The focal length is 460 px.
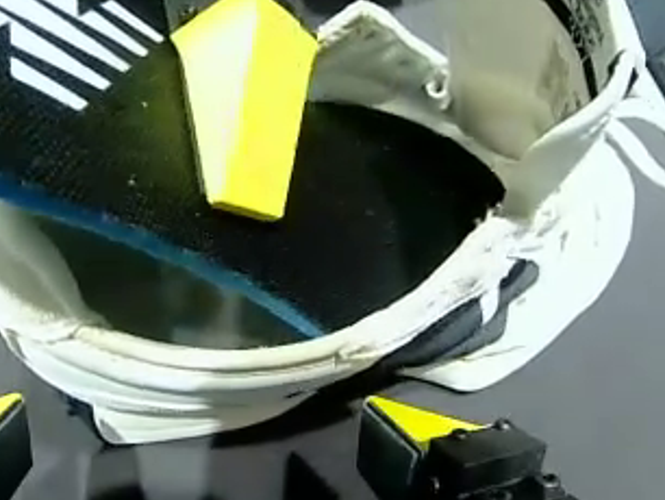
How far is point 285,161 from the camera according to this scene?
0.08m

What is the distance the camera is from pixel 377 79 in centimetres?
13.6

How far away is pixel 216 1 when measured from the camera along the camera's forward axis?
7.4cm

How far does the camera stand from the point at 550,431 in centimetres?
19.4

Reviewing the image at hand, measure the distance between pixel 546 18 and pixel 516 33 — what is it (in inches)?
0.47

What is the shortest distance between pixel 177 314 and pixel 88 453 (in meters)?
0.10

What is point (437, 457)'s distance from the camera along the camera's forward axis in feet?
0.26

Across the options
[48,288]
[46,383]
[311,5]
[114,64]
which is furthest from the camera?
[311,5]

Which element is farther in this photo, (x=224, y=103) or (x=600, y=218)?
(x=600, y=218)

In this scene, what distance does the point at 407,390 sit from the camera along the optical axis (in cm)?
19.3

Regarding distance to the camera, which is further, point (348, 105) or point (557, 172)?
point (348, 105)

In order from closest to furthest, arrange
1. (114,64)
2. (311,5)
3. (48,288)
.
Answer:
(114,64) → (48,288) → (311,5)

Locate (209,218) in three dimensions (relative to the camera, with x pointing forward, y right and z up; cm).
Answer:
(7.4, -2.0, 0.5)

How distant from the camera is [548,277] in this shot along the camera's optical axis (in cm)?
16.6

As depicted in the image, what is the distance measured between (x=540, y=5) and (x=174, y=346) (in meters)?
0.12

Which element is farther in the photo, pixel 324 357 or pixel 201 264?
pixel 324 357

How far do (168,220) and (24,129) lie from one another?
0.085 ft

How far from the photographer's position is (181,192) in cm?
7.0

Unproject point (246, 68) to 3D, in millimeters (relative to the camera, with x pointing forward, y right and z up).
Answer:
(73, -13, 31)

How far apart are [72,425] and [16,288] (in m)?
0.11

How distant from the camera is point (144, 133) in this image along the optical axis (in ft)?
0.21

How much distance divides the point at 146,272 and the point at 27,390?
0.12m

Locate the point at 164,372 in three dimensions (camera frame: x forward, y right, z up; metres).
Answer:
(0.099, -0.038, -0.029)
